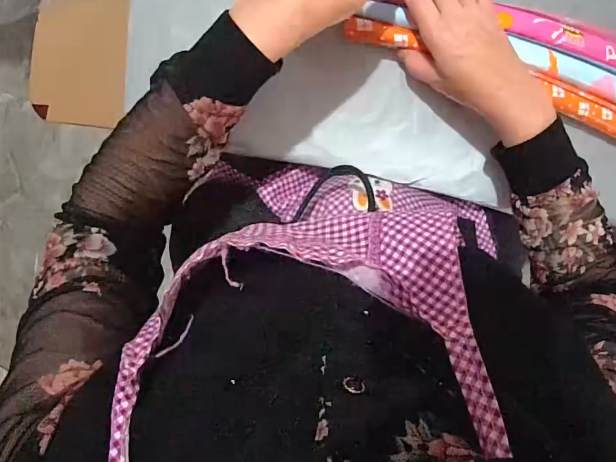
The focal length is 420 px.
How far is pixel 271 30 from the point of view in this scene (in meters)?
0.256

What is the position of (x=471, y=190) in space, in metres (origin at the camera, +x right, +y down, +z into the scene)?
(0.166, -0.040, 0.405)

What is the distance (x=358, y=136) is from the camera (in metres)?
0.391

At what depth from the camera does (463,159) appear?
0.389m

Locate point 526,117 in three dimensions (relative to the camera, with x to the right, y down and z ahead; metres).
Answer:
(0.173, -0.087, 0.291)

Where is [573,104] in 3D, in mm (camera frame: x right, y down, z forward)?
(256, -119, 334)

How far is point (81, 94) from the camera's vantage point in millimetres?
395

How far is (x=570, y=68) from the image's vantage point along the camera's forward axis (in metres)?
0.323

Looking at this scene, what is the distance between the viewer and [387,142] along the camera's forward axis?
39.1 centimetres

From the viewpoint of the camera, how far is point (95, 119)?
0.403 m

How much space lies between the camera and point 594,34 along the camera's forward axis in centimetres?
30.6

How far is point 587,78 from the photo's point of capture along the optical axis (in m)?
0.325

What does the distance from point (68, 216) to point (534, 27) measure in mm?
426
